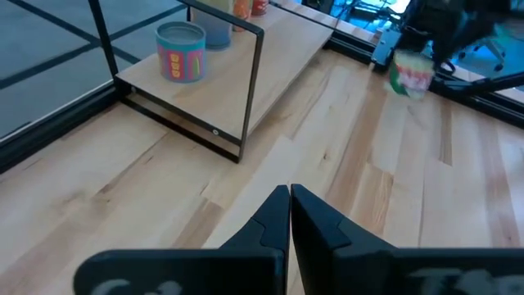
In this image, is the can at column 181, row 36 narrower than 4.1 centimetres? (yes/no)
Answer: No
